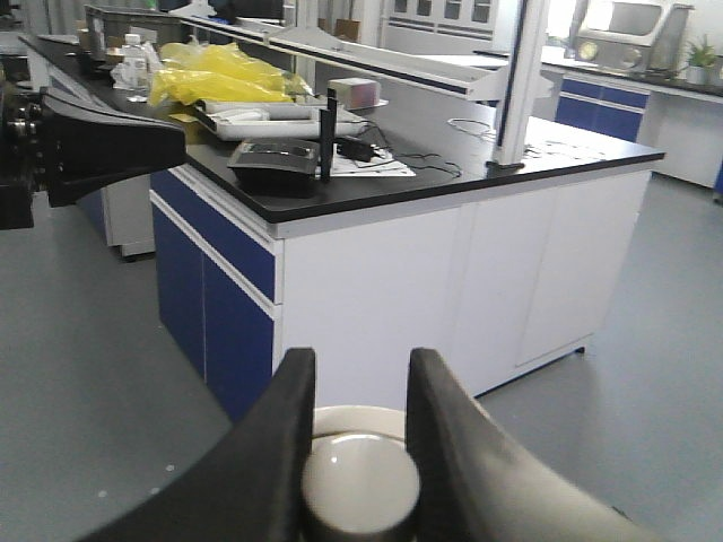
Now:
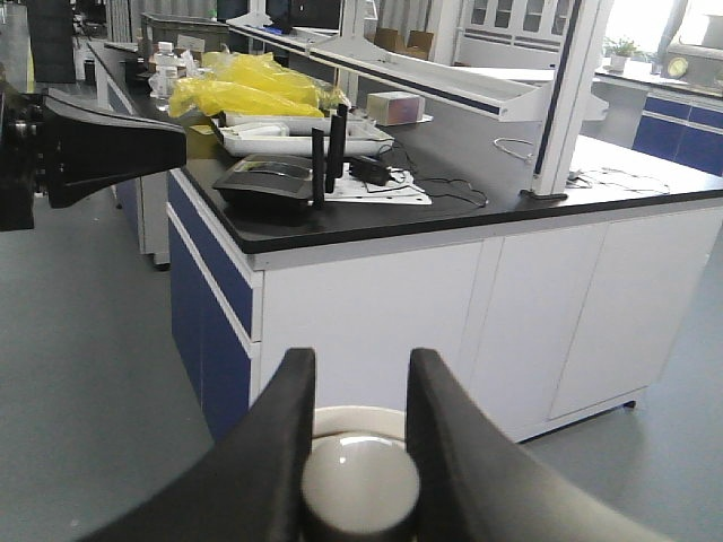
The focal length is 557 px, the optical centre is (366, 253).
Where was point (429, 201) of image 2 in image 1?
[413, 173]
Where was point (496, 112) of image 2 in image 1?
[464, 92]
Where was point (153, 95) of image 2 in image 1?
[117, 86]
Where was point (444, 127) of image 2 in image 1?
[400, 109]
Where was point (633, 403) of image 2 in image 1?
[583, 349]
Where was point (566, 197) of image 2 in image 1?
[523, 165]
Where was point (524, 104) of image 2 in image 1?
[486, 85]
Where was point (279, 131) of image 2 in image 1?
[260, 116]
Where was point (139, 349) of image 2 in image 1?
[123, 336]
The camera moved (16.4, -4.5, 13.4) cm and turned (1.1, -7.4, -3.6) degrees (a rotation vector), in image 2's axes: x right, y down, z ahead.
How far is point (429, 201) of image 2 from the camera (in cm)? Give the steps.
Match in image 1: (413, 173)
Lens distortion: small
Corrected for the turn = (413, 173) rotated by (-1.1, 7.4, 3.6) degrees = (491, 188)
Disparity in x = 491 - 429 = 62 px
Pixels from centre = 491 - 366 = 125 px
Depth = (focal length · move right - pixels from centre · move ahead) / disparity = (557 · 16.4 - 125 · 13.4) / 62 = (9134.8 - 1675) / 62 = 7459.8 / 62 = 120.3 cm
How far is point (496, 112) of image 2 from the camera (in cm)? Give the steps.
Match in image 1: (464, 92)
Lens distortion: small
Corrected for the turn = (464, 92) rotated by (-1.1, 7.4, 3.6) degrees = (550, 107)
Disparity in x = 550 - 496 = 54 px
Pixels from centre = 550 - 366 = 184 px
Depth = (focal length · move right - pixels from centre · move ahead) / disparity = (557 · 16.4 - 184 · 13.4) / 54 = (9134.8 - 2465.6) / 54 = 6669.2 / 54 = 123.5 cm
